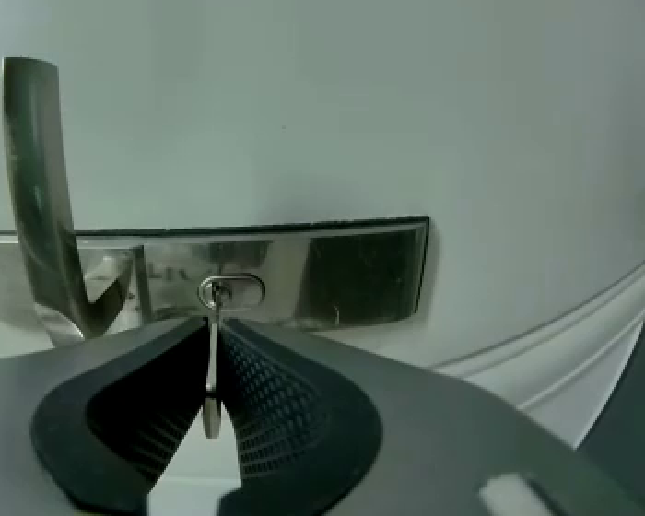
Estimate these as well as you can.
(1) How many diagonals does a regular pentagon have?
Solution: A regular pentagon has five diagonals.
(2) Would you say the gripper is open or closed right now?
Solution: It is closed, with its fingertips pinched together around a thin object.
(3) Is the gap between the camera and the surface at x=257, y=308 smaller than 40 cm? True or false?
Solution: true
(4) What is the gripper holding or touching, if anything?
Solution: A small metal key
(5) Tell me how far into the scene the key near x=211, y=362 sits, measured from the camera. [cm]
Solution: Close to 10.4 cm.
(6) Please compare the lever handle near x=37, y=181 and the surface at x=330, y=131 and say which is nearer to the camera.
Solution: I'd say the lever handle near x=37, y=181.
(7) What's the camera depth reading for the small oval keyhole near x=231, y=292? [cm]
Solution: Roughly 15.6 cm from the viewpoint.
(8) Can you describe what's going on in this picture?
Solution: A gripper with dark textured fingers is at a keyhole in a shiny metal plate, next to a metal handle on a pale surface.
